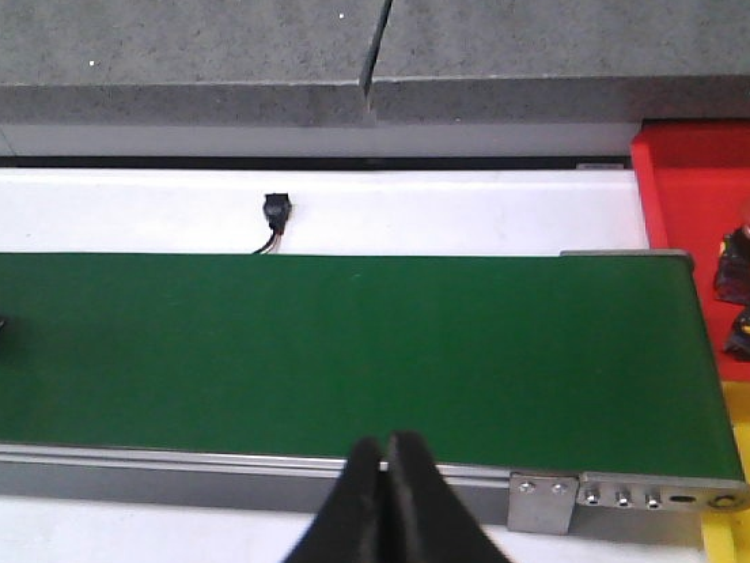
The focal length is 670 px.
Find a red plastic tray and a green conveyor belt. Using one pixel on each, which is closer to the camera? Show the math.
Red plastic tray: at (697, 170), depth ≈ 55.6 cm
Green conveyor belt: at (527, 362), depth ≈ 37.3 cm
Comparison: 37.3 < 55.6
Closer to the camera: green conveyor belt
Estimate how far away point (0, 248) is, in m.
0.593
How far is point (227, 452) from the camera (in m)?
0.358
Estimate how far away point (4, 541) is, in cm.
41.4
